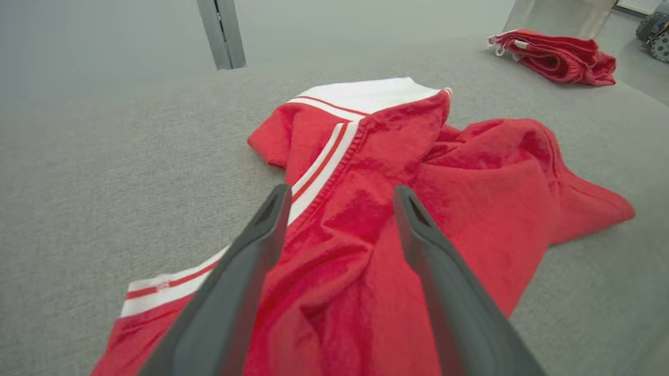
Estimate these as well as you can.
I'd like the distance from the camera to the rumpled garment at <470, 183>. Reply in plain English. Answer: Seen from the camera, the rumpled garment at <470, 183> lies at a depth of 17.9 cm.
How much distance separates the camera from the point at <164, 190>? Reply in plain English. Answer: From the look of it, the point at <164, 190> is 19.6 cm from the camera.
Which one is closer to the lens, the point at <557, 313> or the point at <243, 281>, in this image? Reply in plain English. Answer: Of the two, the point at <557, 313> and the point at <243, 281>, the one nearest the camera is the point at <243, 281>.
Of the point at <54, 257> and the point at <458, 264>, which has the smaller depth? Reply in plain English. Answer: Of the point at <54, 257> and the point at <458, 264>, nearest the camera position is the point at <458, 264>.
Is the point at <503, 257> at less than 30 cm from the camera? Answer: Yes.
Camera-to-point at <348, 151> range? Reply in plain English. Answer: The depth of the point at <348, 151> is 17.0 cm.
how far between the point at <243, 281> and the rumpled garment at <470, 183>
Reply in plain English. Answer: Straight-line distance, the point at <243, 281> to the rumpled garment at <470, 183>: 16.6 cm.
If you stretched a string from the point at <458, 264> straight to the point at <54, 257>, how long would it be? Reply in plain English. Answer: Going straight from the point at <458, 264> to the point at <54, 257> covers 23.6 cm.
